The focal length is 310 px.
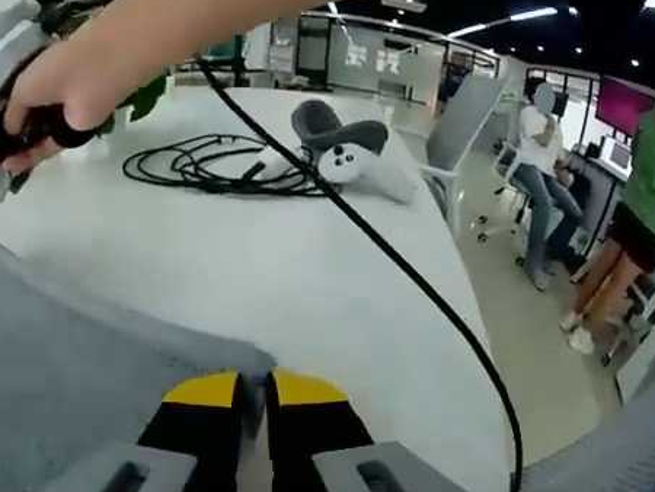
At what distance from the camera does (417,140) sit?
124.3 cm

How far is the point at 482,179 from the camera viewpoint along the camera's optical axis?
141.04 inches

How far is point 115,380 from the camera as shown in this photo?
12.6 centimetres

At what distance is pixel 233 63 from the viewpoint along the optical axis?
1423 millimetres

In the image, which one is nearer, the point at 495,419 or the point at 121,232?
the point at 495,419

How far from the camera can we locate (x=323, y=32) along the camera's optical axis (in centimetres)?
507.8

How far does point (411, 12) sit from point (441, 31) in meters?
0.735

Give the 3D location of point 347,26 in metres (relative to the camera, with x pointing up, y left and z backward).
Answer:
(4.260, -0.600, -4.979)

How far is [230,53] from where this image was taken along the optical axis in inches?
53.47

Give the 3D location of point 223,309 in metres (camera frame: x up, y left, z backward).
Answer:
(-0.045, 0.071, -0.202)

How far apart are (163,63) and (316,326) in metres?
0.185

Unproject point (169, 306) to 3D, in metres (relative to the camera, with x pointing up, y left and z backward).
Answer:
(-0.044, 0.108, -0.192)

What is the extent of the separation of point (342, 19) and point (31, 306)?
6601mm

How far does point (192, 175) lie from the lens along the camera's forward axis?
1.159ft

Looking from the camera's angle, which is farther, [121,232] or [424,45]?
[424,45]

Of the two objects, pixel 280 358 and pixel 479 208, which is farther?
pixel 479 208

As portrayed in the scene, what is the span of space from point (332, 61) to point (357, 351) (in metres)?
6.297

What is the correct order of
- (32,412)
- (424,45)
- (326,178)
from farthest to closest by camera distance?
(424,45) > (326,178) > (32,412)

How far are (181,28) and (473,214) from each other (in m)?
2.855

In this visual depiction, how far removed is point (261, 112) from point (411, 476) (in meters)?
0.878

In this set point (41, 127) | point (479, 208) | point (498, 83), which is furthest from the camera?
point (479, 208)

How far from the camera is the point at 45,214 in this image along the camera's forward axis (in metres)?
0.242

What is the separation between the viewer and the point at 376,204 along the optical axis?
39.0 cm
